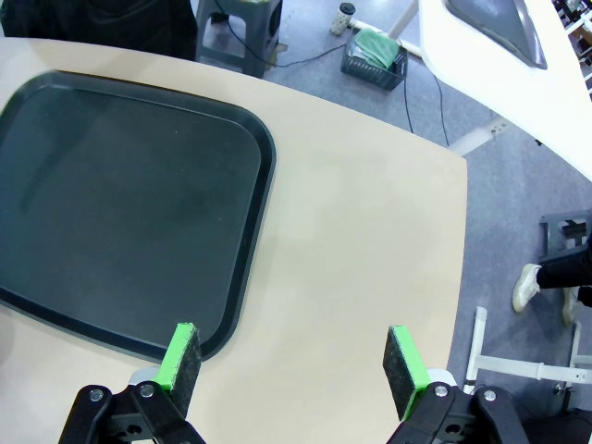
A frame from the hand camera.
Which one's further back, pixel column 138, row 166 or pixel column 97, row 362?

pixel column 138, row 166

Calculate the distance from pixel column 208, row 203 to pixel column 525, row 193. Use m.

1.722 m

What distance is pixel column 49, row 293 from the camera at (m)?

0.263 m

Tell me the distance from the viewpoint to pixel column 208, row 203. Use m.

0.319 m

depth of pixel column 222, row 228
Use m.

0.317 m

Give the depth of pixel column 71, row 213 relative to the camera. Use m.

0.284 m

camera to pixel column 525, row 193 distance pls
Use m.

1.458 m

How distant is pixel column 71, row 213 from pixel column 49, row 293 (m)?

0.085 m

